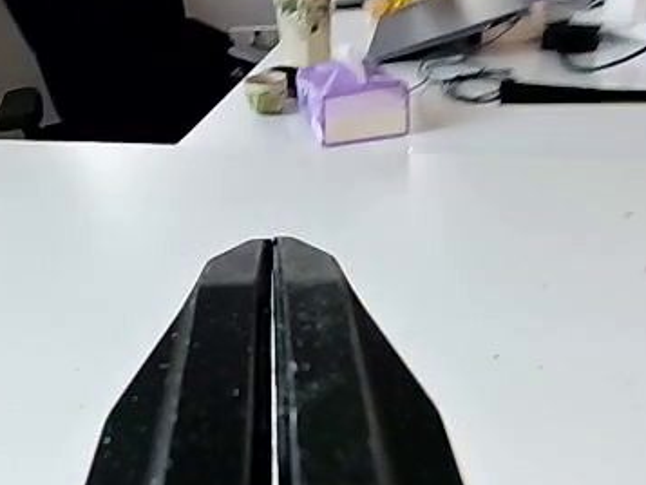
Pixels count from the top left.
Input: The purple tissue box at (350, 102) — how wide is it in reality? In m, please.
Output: 0.111
